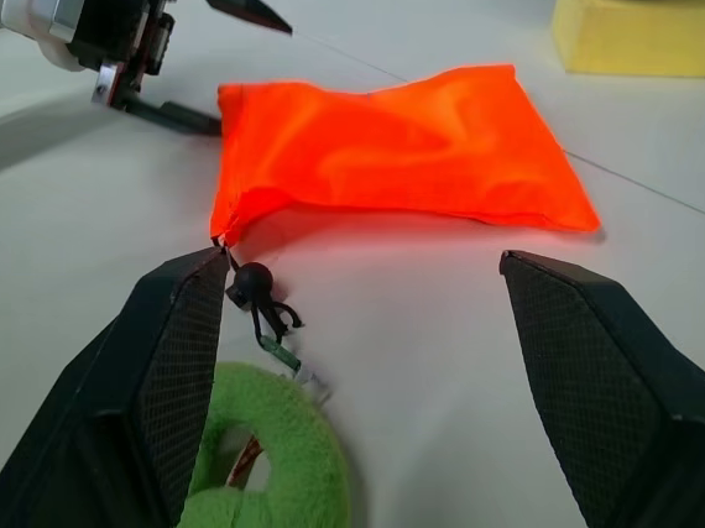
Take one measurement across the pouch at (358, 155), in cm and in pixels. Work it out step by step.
Actual size: about 17.6 cm
Edges: (220, 161), (563, 148)
Size in pixels = sqrt((563 - 220)^2 + (161 - 148)^2) = 343 px
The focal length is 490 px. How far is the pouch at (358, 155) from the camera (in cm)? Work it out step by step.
Depth = focal length * actual size / size in pixels = 490 * 17.6 / 343 = 25.1 cm
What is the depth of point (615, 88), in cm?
34.7
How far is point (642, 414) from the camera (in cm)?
6.0
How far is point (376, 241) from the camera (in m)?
0.24
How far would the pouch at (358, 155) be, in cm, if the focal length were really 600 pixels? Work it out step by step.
Depth = focal length * actual size / size in pixels = 600 * 17.6 / 343 = 30.8 cm
